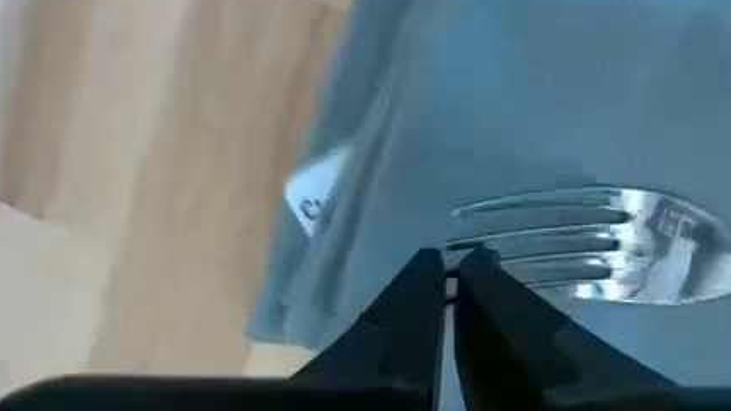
Q1. From this vantage point, how far off is pixel (445, 152)? Give it in meters. Format: JSON
A1. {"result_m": 0.121}

Q2. What's the depth of the silver fork at (648, 253) in this frame? Give it in meters. Format: JSON
A2. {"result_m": 0.123}

Q3. Give the depth of pixel (5, 321) relative to the camera. Give it in meters. Format: JSON
A3. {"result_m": 0.182}

Q4. Pixel (672, 171): more than 0.16 m from the lens or not? Format: JSON
A4. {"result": false}

Q5. Let me check the distance from the silver fork at (648, 253) to pixel (672, 171). Give it in meters. Format: JSON
A5. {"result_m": 0.019}

